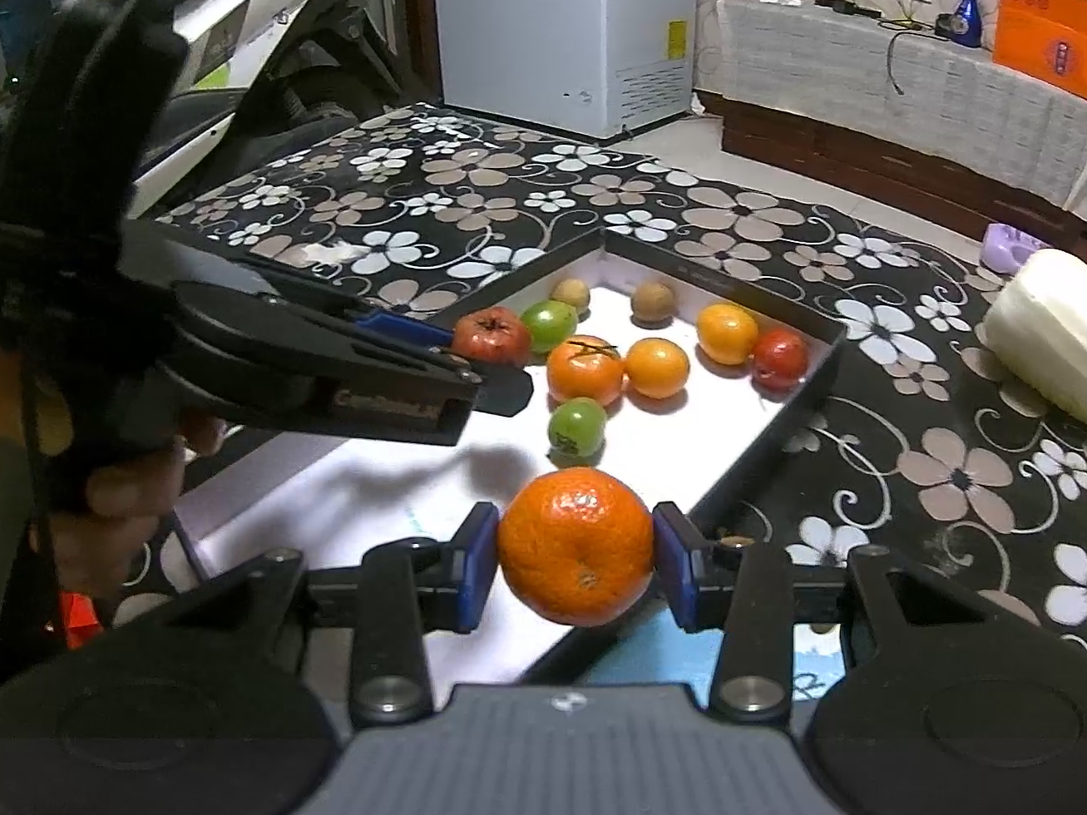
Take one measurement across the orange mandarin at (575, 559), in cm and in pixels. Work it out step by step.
True size ≈ 3.7 cm
Opposite edges: (575, 467), (575, 626)
Apparent size = 626 − 467 = 159 px
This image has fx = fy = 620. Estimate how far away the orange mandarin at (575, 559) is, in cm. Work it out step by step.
Distance = focal length × true size / apparent size = 620 × 3.7 / 159 = 14.4 cm
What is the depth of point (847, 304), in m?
0.40
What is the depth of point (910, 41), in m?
1.28
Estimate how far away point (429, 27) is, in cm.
208.2
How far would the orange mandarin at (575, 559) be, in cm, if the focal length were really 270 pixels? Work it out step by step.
Distance = focal length × true size / apparent size = 270 × 3.7 / 159 = 6.3 cm
